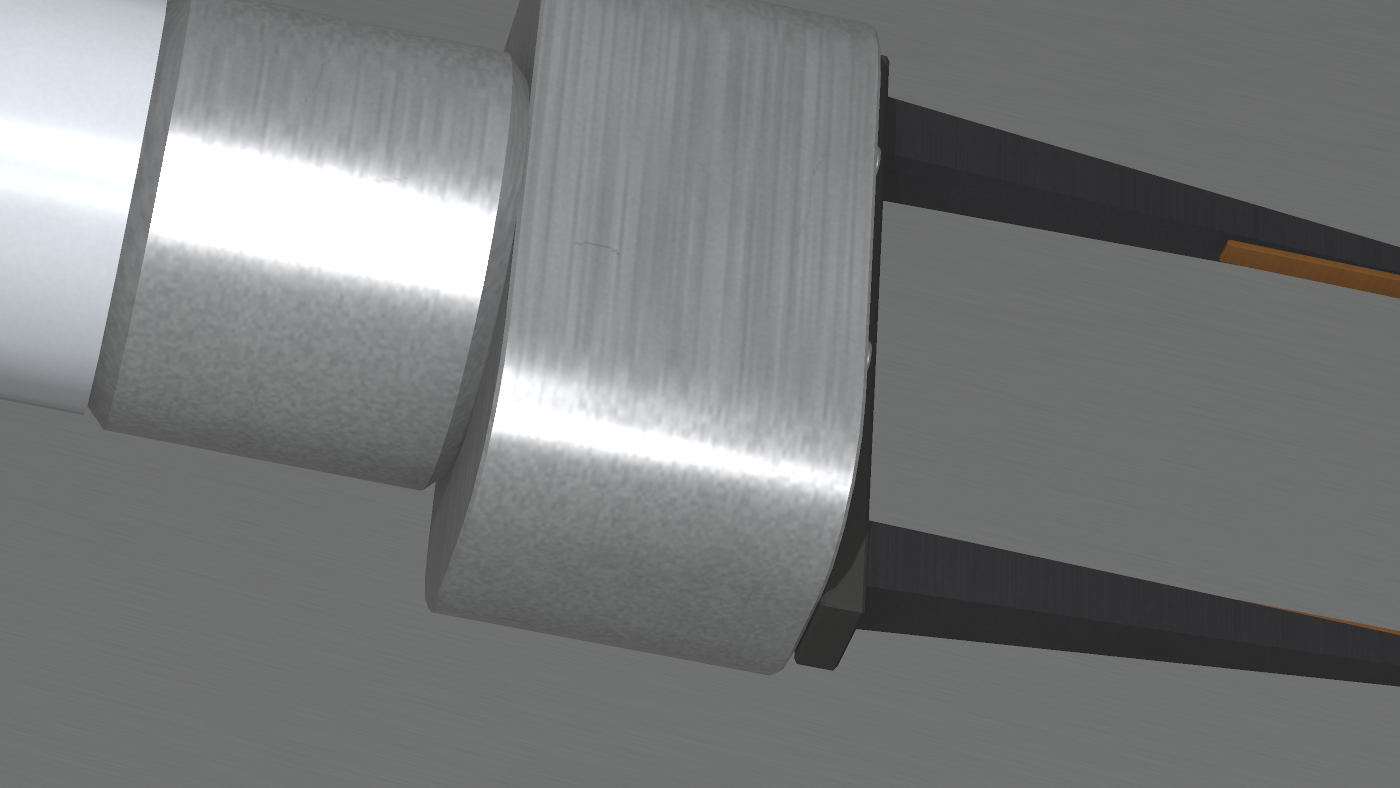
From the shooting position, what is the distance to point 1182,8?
7.368 ft

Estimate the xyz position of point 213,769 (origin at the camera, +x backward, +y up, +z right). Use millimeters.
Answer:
(-1878, -163, -211)

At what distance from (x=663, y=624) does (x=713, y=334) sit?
0.132ft

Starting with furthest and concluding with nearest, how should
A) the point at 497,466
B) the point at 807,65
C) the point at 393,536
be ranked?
the point at 393,536, the point at 807,65, the point at 497,466

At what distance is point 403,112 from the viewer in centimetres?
56.7

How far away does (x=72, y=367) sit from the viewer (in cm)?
56.8

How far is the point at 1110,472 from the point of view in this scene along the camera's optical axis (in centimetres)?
201.7

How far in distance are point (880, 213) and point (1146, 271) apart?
4.971 feet

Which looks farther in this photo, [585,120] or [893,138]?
[893,138]

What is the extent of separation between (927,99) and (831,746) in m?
0.42

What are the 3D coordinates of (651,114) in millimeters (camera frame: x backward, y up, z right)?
(-582, 38, -7)

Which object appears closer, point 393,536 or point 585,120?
point 585,120

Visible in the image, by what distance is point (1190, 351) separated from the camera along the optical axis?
2.07 m

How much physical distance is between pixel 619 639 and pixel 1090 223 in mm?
101

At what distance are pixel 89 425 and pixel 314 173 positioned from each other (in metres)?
1.48

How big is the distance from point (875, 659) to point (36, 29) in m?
1.39

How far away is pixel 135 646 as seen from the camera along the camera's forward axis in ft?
6.31

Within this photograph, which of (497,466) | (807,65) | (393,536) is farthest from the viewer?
(393,536)

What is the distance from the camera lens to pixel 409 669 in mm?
1921

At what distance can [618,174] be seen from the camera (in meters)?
0.57

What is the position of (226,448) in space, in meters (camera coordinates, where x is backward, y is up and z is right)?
(-0.582, -0.007, -0.064)

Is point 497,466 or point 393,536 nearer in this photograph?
point 497,466

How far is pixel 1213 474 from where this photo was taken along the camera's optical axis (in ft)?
6.62
